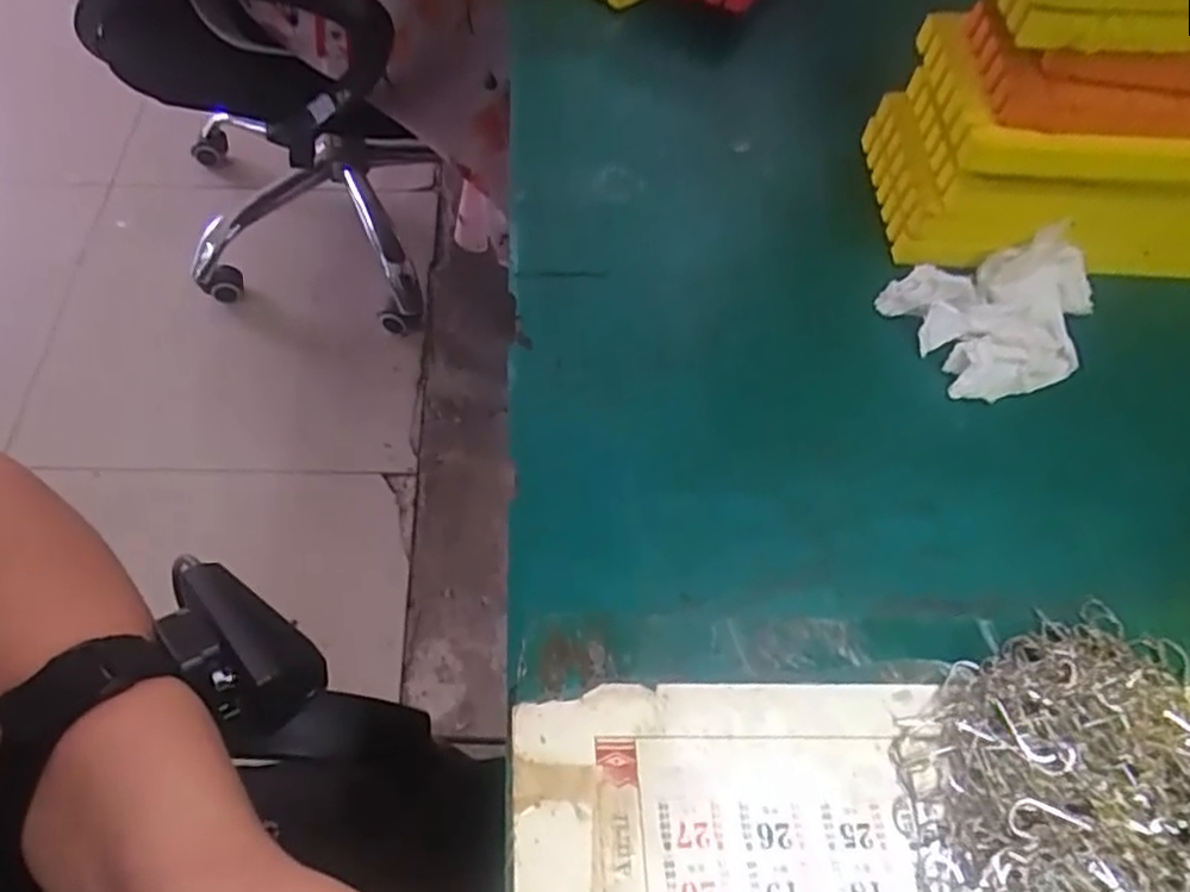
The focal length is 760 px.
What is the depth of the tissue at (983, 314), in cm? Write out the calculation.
Edges: (880, 314), (1083, 253)
Actual size ~ 8.2 cm
Size in pixels = sqrt((1083 - 880)**2 + (314 - 253)**2) = 212 px
Distance from the camera = focal length * actual size / size in pixels = 760 * 8.2 / 212 = 29.4 cm
